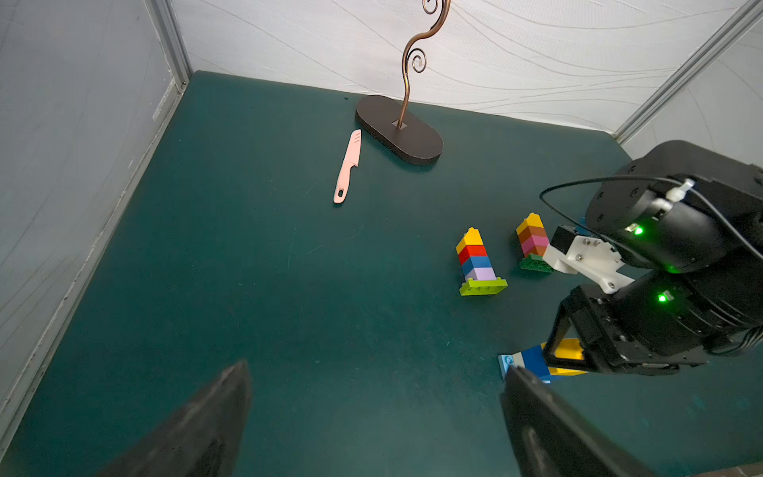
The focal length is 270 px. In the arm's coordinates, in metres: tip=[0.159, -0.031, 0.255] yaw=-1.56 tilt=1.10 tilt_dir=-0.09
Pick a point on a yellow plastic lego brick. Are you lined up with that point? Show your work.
Yellow plastic lego brick: pixel (473, 239)
Going straight down, the gripper lands at: (335, 417)
Offset right in the picture: about 0.199 m
Offset up in the picture: about 0.226 m
Picture right, in the arm's axes = (cos(yaw), sin(yaw)) = (cos(-1.56), sin(-1.56)) = (0.011, -1.000)
Picture up, in the arm's axes = (-sin(yaw), cos(yaw)) = (1.000, 0.011)
Move = offset right * picture right + offset up * picture up = 0.199 * (0.011, -1.000) + 0.226 * (1.000, 0.011) = (0.228, -0.197) m
Goal = tip + move = (0.159, -0.031) + (0.228, -0.197) = (0.387, -0.228) m
Length of the move = sqrt(0.228^2 + (-0.197)^2) = 0.301 m
Lined up (within 0.02 m)? 0.301 >= 0.02, so no
